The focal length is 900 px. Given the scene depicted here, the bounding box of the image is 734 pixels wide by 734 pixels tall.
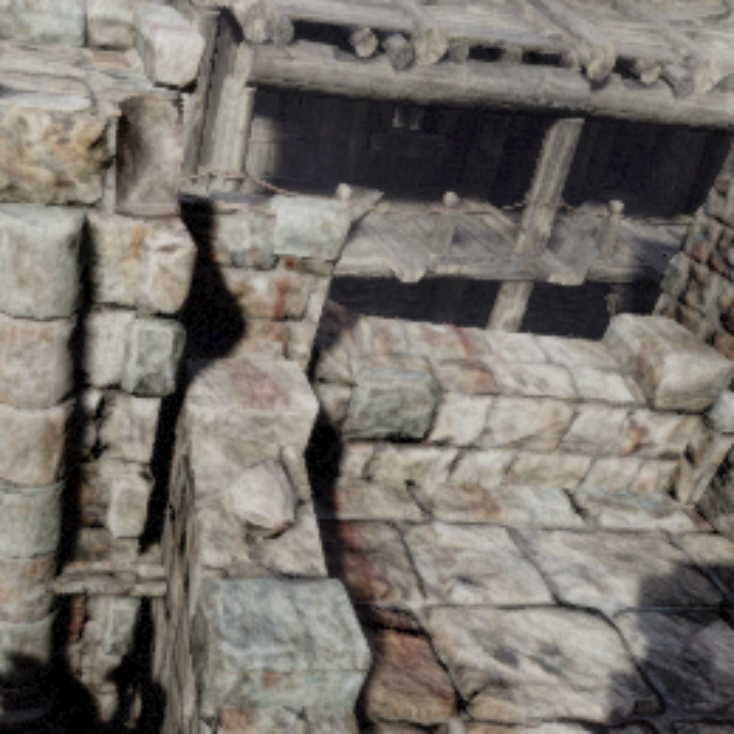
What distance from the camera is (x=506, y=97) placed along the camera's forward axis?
41.6 feet

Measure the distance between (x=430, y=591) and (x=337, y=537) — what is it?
0.74 meters

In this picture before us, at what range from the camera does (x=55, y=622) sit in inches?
213

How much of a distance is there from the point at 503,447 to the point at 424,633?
7.09 feet

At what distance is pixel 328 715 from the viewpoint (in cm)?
426

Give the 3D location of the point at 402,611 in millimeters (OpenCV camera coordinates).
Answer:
(198, 1589, 5862)

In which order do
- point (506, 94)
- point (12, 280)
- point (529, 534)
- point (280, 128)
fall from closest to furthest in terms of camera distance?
point (12, 280) → point (529, 534) → point (506, 94) → point (280, 128)

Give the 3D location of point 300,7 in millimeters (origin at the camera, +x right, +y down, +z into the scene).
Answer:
(-935, -4196, 11595)

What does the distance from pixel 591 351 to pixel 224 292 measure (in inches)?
138

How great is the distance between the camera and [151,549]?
575cm

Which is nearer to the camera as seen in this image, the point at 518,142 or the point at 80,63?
the point at 80,63

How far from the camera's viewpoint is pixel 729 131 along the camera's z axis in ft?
47.9

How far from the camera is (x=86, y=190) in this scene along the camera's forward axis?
4.45 metres

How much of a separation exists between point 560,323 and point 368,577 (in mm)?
12126

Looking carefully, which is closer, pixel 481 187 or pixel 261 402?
pixel 261 402

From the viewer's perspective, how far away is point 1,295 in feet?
14.3

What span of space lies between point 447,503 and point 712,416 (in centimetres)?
217

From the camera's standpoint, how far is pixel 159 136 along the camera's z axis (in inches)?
192

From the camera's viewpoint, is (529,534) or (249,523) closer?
(249,523)

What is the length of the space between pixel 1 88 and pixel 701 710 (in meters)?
5.27

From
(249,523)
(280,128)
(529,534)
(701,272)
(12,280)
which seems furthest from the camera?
(280,128)

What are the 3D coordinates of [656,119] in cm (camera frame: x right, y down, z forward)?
(362, -315, 1399)

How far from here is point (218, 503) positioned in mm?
4919
